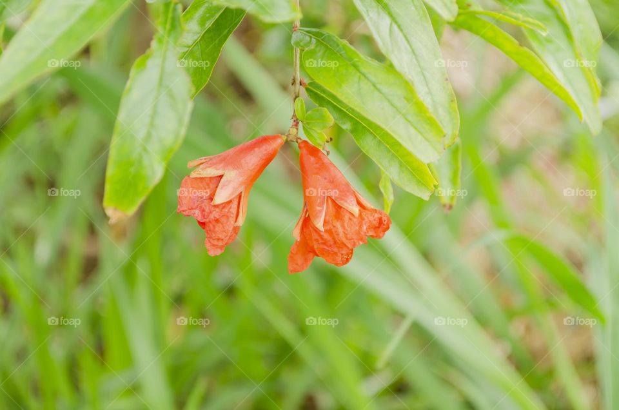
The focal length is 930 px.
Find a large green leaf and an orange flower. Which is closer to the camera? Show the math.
Large green leaf: at (374, 93), depth ≈ 27.3 cm
Orange flower: at (331, 214), depth ≈ 30.2 cm
Depths: 27.3 < 30.2
Answer: large green leaf
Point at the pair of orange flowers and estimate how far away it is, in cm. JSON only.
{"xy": [316, 220], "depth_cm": 29.8}
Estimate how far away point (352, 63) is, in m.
0.282
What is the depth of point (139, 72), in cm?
26.7
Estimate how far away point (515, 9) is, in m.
0.314
